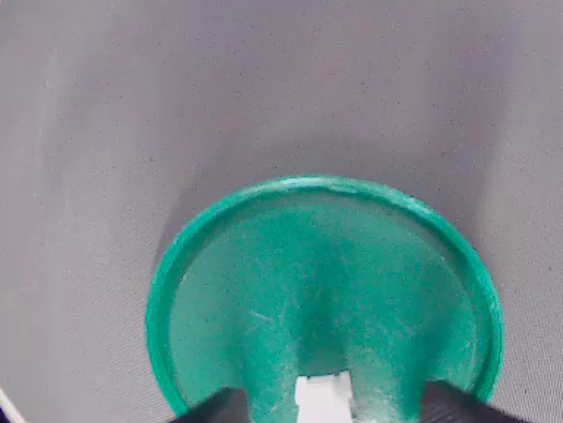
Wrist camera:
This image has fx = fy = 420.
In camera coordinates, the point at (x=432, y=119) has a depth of 90 mm.
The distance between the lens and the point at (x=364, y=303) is 88 mm.
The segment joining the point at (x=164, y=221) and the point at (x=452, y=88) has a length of 77 mm.
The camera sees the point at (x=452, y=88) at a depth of 89 mm.
